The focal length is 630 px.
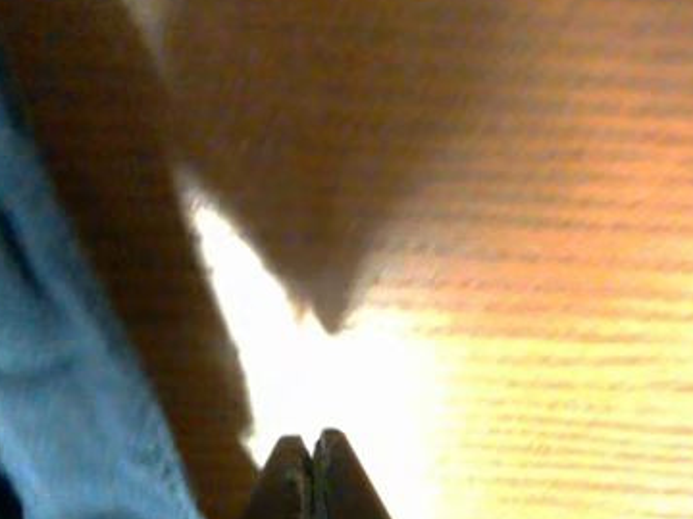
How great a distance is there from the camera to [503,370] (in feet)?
0.383

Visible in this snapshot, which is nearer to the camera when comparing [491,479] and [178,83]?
[178,83]

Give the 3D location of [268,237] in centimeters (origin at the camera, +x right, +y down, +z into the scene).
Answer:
(-1.2, -0.4, 9.9)

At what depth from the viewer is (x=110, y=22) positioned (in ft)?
0.263

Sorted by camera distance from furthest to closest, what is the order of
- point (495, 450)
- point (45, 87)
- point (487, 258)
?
point (495, 450)
point (487, 258)
point (45, 87)

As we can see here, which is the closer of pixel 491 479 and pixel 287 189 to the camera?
pixel 287 189

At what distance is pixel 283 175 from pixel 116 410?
0.178 feet

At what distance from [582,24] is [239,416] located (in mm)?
86

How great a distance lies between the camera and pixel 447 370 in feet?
0.379

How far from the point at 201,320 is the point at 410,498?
0.061m

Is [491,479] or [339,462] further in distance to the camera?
[491,479]

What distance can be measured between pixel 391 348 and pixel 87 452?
6.0 centimetres

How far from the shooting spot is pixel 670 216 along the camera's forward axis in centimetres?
10.4

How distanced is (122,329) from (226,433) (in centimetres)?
3.0

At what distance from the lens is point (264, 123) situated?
0.089m

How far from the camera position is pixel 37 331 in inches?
3.99

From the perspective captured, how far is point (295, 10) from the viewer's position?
0.082 metres

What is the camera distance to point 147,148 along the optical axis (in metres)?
0.089

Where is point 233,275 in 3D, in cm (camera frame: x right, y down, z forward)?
(-1.9, 0.3, 10.2)

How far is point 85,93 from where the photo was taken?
3.32 inches

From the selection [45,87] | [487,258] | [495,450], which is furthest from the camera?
[495,450]

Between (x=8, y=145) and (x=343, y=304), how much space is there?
0.188ft

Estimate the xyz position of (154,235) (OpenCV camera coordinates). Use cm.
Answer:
(-3.0, -0.4, 9.6)
